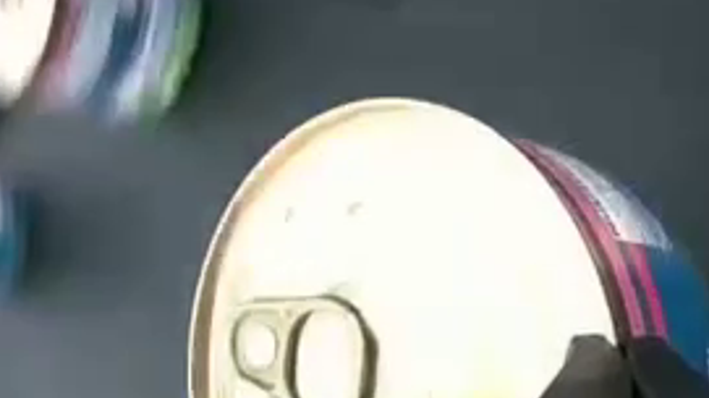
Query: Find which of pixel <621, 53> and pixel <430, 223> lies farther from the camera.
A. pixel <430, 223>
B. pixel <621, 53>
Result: B. pixel <621, 53>
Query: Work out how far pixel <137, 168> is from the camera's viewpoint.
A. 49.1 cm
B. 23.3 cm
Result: A. 49.1 cm
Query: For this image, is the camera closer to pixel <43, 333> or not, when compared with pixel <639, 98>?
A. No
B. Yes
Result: A. No
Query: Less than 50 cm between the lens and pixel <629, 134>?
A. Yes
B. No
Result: A. Yes
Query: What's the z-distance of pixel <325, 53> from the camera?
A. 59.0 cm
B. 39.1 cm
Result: B. 39.1 cm
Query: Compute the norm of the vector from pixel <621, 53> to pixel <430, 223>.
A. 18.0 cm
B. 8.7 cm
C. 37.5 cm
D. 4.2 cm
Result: A. 18.0 cm
